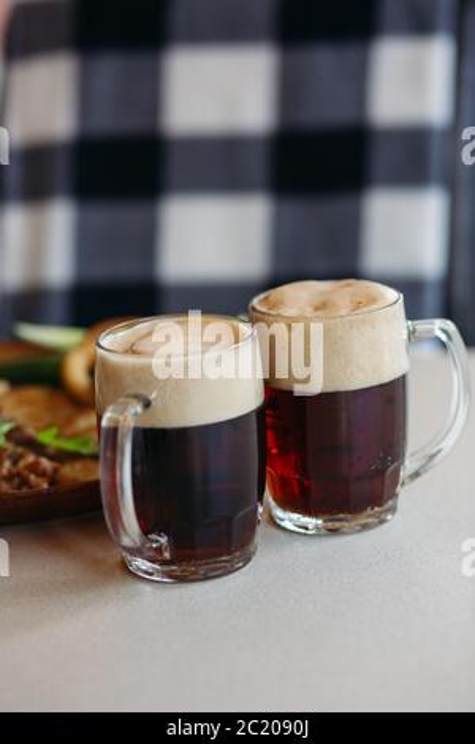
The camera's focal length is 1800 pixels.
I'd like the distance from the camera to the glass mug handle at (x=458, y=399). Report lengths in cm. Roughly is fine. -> 99 centimeters
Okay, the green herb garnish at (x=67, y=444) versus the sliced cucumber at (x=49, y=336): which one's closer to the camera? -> The green herb garnish
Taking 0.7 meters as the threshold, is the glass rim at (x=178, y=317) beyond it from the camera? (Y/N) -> Y
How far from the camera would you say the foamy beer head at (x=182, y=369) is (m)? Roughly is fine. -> 0.88 meters
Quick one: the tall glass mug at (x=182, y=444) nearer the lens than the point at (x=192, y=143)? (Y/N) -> Y
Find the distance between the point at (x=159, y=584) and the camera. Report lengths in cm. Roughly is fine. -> 92 centimeters
